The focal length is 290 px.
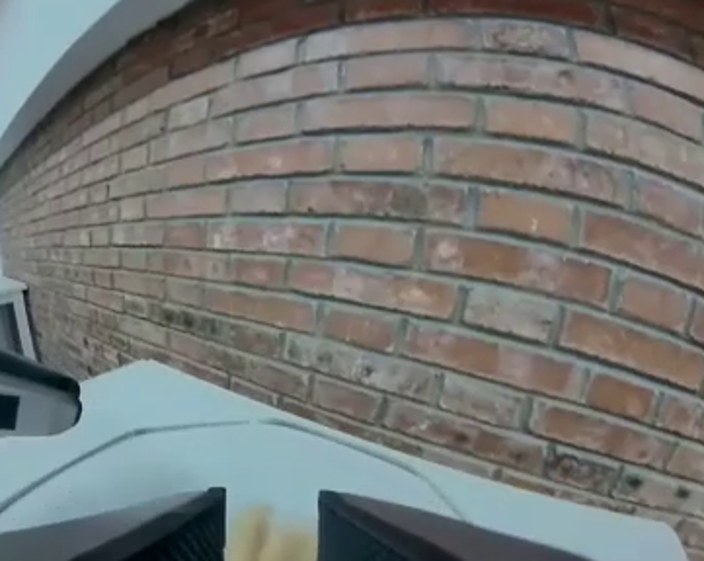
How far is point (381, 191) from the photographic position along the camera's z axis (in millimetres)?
405

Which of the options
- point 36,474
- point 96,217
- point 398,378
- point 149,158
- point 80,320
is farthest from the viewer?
point 80,320

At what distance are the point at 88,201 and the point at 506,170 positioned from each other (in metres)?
0.967

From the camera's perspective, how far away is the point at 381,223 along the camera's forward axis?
1.338 feet

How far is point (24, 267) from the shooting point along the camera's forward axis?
3.038ft

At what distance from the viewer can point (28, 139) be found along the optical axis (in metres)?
0.808

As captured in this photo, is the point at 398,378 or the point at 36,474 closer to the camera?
the point at 36,474

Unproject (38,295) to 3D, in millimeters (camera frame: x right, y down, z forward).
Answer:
(-1405, -18, 876)

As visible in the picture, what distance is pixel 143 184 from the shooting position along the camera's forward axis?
0.552 metres

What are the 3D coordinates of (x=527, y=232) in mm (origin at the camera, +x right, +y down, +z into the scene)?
(210, -62, 355)

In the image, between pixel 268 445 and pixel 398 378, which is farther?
pixel 398 378

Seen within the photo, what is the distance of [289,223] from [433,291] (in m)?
0.229

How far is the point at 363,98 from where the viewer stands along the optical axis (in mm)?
401

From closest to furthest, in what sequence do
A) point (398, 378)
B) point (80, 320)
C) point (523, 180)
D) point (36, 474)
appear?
1. point (36, 474)
2. point (523, 180)
3. point (398, 378)
4. point (80, 320)

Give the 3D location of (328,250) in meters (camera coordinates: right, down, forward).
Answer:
(-0.032, -0.044, 0.433)

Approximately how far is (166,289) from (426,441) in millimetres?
579

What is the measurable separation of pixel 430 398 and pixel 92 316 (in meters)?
0.960

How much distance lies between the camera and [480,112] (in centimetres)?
36.0

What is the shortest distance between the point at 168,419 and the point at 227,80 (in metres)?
0.563

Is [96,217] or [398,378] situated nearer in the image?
[398,378]

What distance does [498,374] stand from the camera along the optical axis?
37.3 centimetres

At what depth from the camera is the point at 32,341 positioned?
37.65 inches

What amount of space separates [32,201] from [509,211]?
162.4 centimetres
